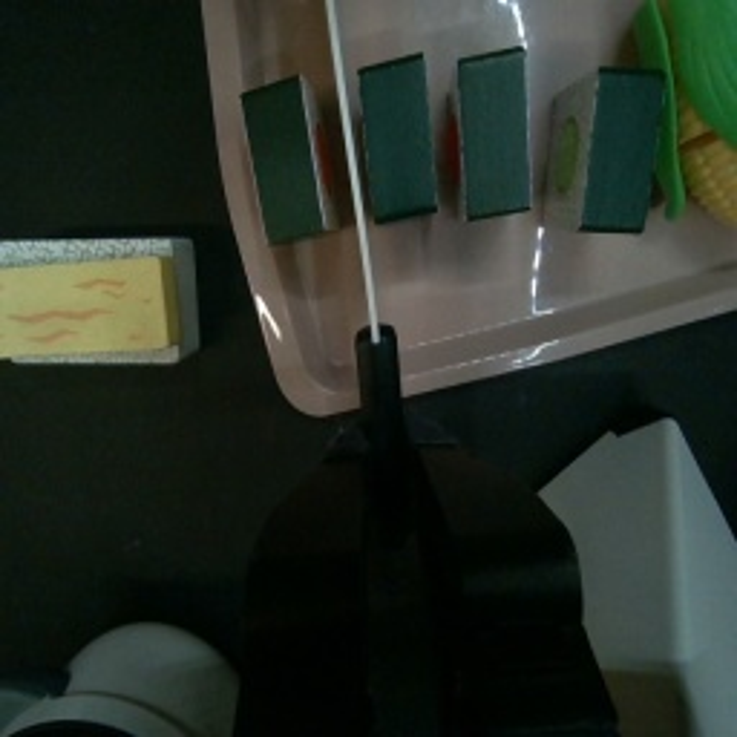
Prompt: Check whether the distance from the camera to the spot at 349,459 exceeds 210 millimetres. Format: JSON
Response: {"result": false}

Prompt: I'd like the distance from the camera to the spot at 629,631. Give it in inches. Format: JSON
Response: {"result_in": 5.1}

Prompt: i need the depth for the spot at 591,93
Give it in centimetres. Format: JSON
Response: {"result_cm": 14.3}

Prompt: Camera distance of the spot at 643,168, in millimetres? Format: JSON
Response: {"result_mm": 144}

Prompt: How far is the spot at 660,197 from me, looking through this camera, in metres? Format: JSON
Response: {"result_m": 0.181}

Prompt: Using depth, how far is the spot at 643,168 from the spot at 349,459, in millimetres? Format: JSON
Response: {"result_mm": 119}

